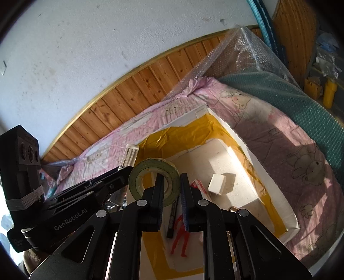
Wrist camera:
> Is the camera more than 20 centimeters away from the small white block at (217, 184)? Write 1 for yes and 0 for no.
1
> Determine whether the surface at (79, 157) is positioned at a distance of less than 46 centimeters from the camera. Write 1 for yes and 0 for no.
0
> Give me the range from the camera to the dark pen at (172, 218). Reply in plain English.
26.3 centimeters from the camera.
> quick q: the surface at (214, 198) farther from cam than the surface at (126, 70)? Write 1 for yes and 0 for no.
0
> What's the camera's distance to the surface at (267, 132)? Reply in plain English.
Estimated at 28.5 centimeters.
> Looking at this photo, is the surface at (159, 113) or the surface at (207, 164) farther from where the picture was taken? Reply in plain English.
The surface at (159, 113) is deeper.
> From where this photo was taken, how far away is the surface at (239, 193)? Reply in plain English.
I'd estimate 24.0 centimeters.
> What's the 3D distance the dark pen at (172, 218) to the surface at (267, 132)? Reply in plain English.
That's roughly 32.3 centimeters.
